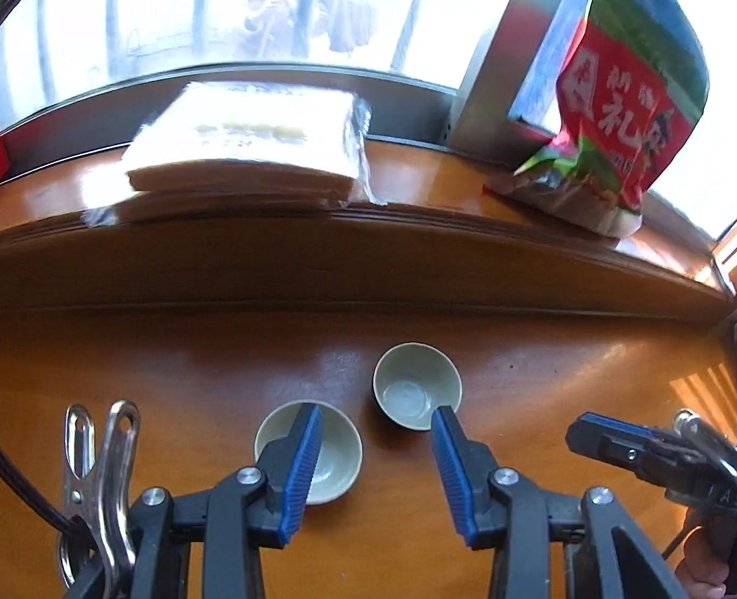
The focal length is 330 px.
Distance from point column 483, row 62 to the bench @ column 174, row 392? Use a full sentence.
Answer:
Going straight from the bench @ column 174, row 392 to point column 483, row 62 covers 33.1 centimeters.
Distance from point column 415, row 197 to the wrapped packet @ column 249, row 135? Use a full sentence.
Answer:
Going straight from the wrapped packet @ column 249, row 135 to point column 415, row 197 covers 11.1 centimeters.
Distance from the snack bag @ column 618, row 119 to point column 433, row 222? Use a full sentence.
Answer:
Going straight from point column 433, row 222 to the snack bag @ column 618, row 119 covers 17.3 centimeters.
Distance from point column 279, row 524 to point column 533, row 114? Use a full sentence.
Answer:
Going straight from point column 533, row 114 to point column 279, row 524 covers 33.5 centimeters.
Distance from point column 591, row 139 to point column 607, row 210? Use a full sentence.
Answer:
Going straight from point column 607, row 210 to point column 591, row 139 covers 6.8 centimeters.
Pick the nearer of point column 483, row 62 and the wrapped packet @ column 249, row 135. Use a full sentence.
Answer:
Between point column 483, row 62 and the wrapped packet @ column 249, row 135, the lens is nearest to the wrapped packet @ column 249, row 135.
